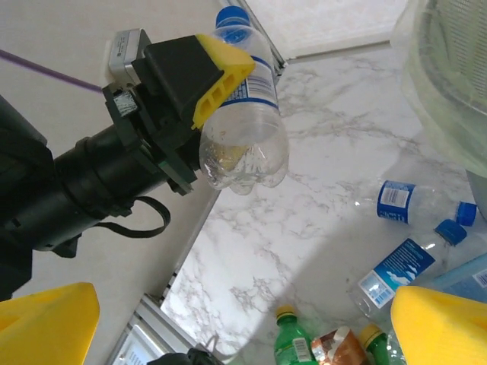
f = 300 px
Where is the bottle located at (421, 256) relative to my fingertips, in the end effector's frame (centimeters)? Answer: It's 21.5 cm right, 15.9 cm down and 22.5 cm forward.
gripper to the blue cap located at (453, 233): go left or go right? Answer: Right for the blue cap located at (453, 233).
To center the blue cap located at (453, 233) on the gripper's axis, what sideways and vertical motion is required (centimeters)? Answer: You'd move 25.9 cm right and 13.8 cm down.
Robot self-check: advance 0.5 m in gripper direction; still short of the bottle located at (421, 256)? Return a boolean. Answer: false
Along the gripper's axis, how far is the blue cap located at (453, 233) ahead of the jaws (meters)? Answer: Roughly 0.244 m ahead of the tips.
